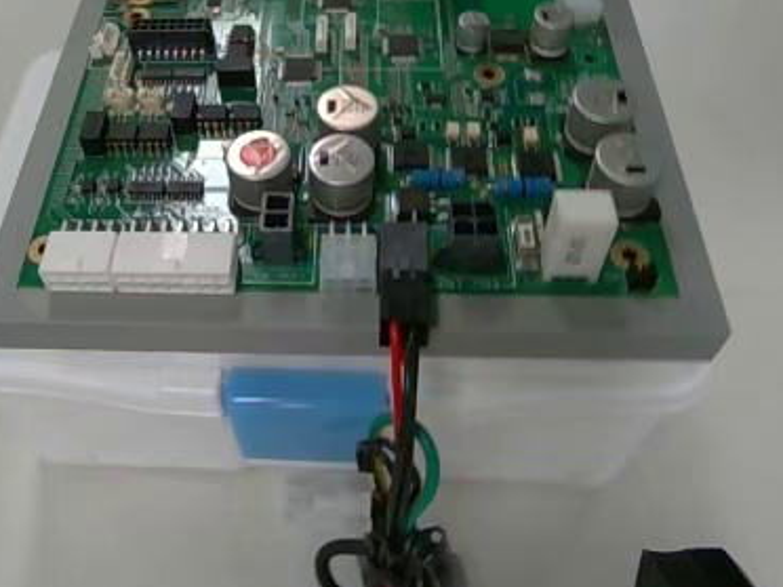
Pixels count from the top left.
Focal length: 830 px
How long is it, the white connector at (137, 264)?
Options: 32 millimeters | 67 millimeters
32 millimeters
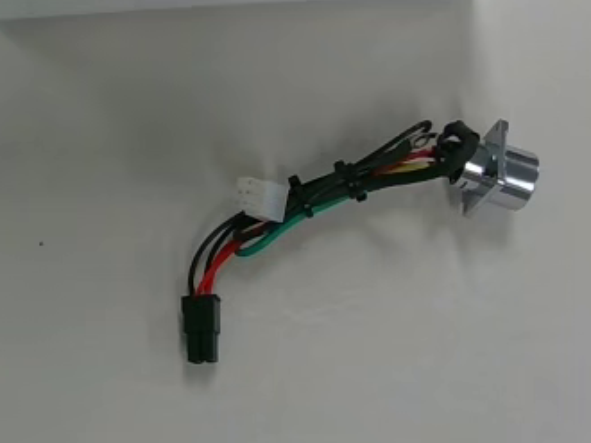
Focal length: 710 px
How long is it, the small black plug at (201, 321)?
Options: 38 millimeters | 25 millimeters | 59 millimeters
25 millimeters
